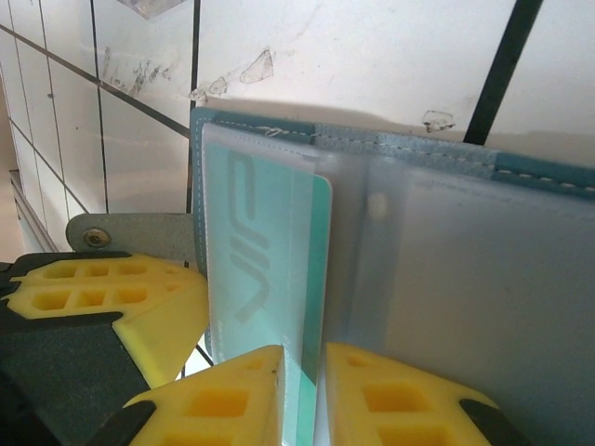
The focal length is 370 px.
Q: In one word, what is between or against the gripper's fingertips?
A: Card
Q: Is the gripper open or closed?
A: Nearly closed
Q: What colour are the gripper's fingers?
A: The gripper's fingers are yellow.
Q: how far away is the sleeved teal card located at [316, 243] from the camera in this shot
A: 0.083 m
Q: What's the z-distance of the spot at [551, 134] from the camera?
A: 0.058 m
